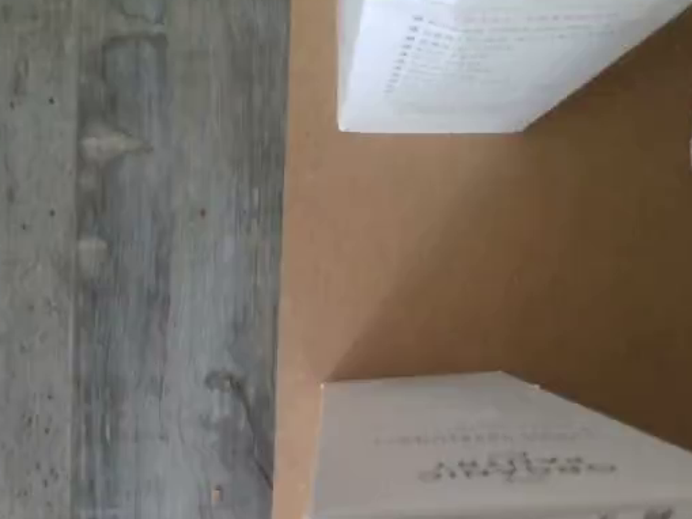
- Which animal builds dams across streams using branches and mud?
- The beaver.
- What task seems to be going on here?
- It may be handling or arranging boxes on a brown surface, though no action is clearly visible.
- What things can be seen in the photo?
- Two white boxes with printing on them, a flat brown surface, and a grey wood-grain surface.
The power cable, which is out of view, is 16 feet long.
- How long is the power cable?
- The power cable is 16 feet long.
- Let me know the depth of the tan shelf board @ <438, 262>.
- approximately 29.4 centimetres
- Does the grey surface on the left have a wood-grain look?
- Yes, it does.
